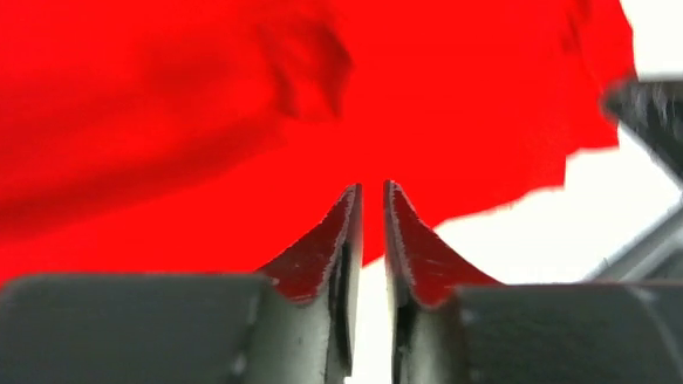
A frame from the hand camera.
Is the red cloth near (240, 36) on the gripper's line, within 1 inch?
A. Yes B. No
B
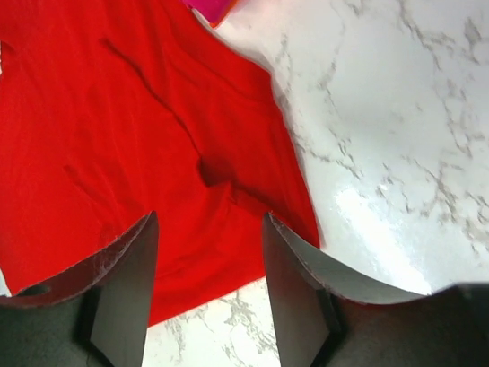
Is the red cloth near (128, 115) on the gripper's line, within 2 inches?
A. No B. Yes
A
